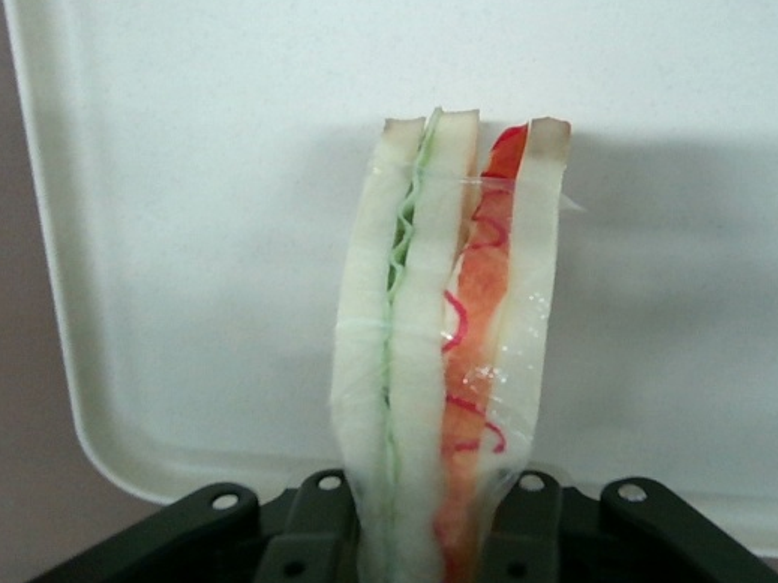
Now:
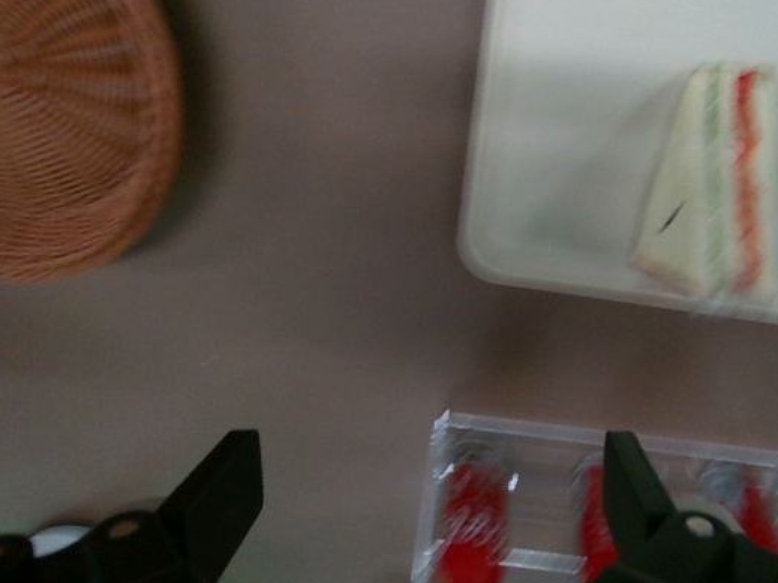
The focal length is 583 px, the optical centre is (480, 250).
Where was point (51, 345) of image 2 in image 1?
out of view
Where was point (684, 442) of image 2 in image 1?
out of view
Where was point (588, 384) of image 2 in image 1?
out of view
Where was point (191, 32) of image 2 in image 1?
out of view
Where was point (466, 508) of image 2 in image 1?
out of view
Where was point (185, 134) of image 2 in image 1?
out of view
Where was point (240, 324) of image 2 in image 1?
out of view
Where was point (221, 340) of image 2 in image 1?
out of view
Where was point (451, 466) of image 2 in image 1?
out of view
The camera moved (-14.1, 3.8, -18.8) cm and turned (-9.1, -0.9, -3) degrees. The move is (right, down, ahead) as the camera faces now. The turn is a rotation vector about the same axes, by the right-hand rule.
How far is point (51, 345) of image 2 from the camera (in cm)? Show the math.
In image 1: out of view, so can't triangulate
Depth: about 50.9 cm
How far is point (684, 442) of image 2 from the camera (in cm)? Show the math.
In image 1: out of view, so can't triangulate
Depth: about 50.3 cm
